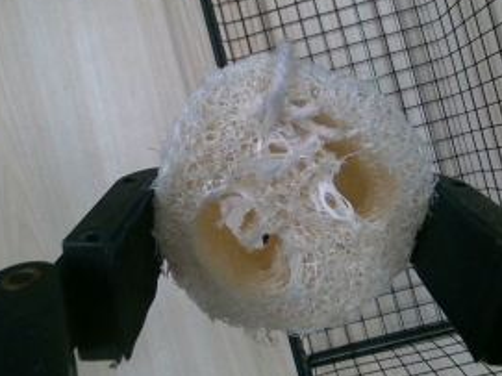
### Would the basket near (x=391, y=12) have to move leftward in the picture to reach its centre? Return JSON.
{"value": "yes"}

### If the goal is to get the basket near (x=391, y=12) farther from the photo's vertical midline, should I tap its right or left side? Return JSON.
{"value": "left"}

